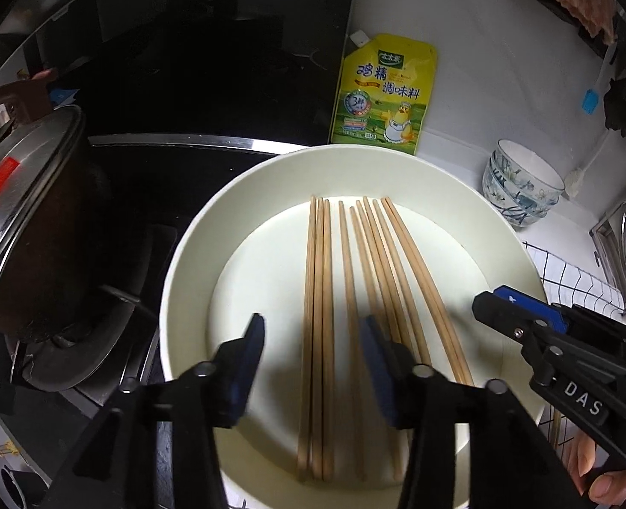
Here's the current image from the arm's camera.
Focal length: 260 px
Operator: Please determine how far apart the wide white plate at (x=186, y=293) and the white counter at (x=455, y=156) are. Give it in millimetres. Digits only.
Robot: 410
Operator: am i right that the yellow seasoning pouch at (x=385, y=96) is further from camera than the wide white plate at (x=186, y=293)
(Y/N)
Robot: Y.
Operator: How far away does the spot at pixel (x=197, y=140) sit from the point where this was shot? Give it in millimetres. Digits only.
Robot: 327
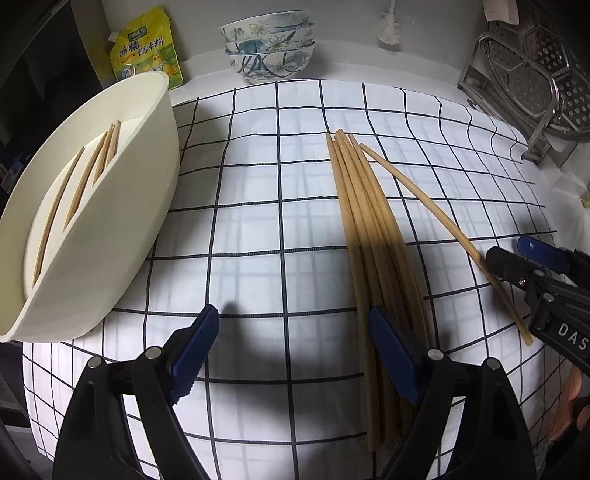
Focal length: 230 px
Operator: Please determine how far apart the spot at pixel (x=350, y=70) and the cream oval tub at (x=122, y=207) are. Give it in millimetres. Digits only.
Robot: 367
Operator: am i right that the spot at pixel (x=218, y=205) is further from camera than the cream oval tub at (x=122, y=207)
(Y/N)
Robot: Y.
Operator: How far away does the spot at pixel (x=350, y=70) sit from the point where this was shot? Give it in millimetres. Digits only.
Robot: 272
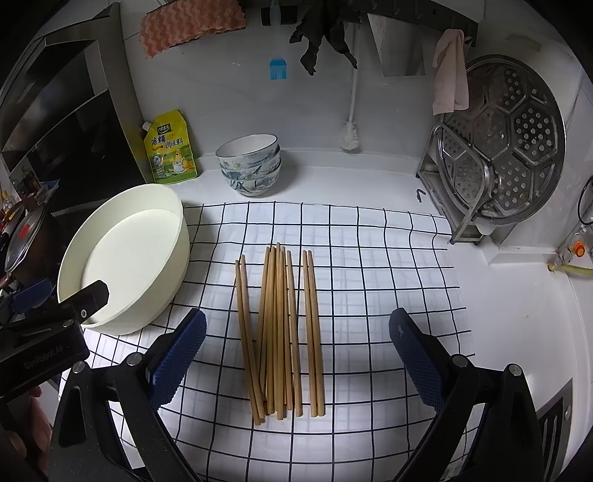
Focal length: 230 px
Operator: Please determine how far apart the spot at pixel (x=316, y=123) and the spot at pixel (x=354, y=260) are. Give it in millimetres. Digits only.
Robot: 297
Operator: am i right that the spot at pixel (x=277, y=275) is further from camera than the tan wooden chopsticks at (x=278, y=326)
(Y/N)
Robot: Y.
Operator: How far away does the spot at pixel (x=224, y=262) sit from the point where this was shot? Give it in millimetres. Digits only.
Robot: 343
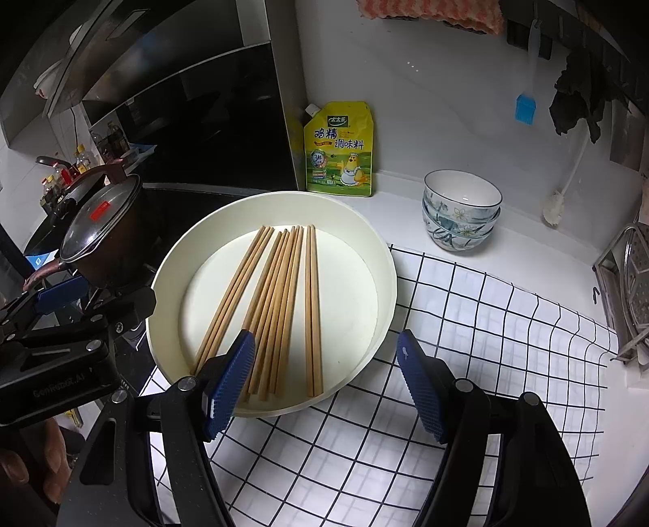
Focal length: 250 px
Operator: Please determine how far apart the spot at pixel (x=123, y=321) and the round cream tray at (x=377, y=239) are. Give it in millimetres. Digits only.
Robot: 247
Operator: am i right that the round cream tray at (x=377, y=239) is further from camera than the spot at pixel (x=436, y=426)
(Y/N)
Robot: Y.
Operator: How far away does the spot at pixel (x=123, y=321) sit from the point where this was shot? Give it in millimetres. Digits only.
Robot: 91
